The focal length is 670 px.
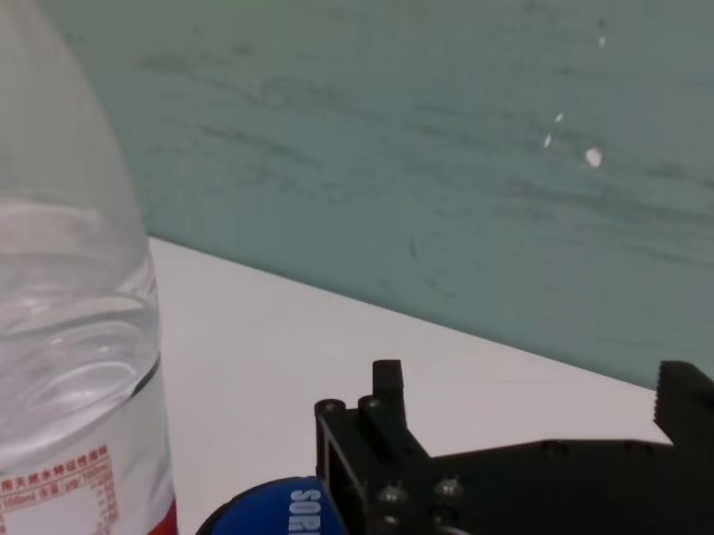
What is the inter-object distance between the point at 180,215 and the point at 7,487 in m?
0.458

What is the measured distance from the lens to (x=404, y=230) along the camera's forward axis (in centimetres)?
44.3

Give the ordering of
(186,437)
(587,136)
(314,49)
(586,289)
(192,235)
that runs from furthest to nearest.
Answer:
(192,235)
(314,49)
(586,289)
(587,136)
(186,437)

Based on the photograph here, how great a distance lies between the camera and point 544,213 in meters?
0.386

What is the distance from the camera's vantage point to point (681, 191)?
34.3cm

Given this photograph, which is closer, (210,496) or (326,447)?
(326,447)

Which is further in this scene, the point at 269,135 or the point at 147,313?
the point at 269,135

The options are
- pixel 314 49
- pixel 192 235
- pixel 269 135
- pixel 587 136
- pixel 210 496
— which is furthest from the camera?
pixel 192 235

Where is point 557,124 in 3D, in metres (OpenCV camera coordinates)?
(0.103, -0.082, 0.366)

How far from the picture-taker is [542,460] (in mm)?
118

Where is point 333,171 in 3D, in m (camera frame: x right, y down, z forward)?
(-0.023, -0.072, 0.459)

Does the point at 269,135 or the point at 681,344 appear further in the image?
the point at 269,135

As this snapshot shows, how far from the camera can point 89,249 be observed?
0.399ft

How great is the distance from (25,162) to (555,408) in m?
0.307

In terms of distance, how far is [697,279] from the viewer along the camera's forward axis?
35.3 cm

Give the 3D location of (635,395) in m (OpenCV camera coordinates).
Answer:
(0.148, 0.066, 0.376)

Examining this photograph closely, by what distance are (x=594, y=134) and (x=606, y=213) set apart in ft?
0.141

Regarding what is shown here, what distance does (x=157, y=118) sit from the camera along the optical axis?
0.538 metres

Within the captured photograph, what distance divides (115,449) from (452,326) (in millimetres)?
330

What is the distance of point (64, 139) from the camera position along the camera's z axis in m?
0.121

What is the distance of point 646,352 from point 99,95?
1.524ft

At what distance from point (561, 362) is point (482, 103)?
16.0 centimetres

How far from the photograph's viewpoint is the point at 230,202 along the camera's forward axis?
1.719 feet
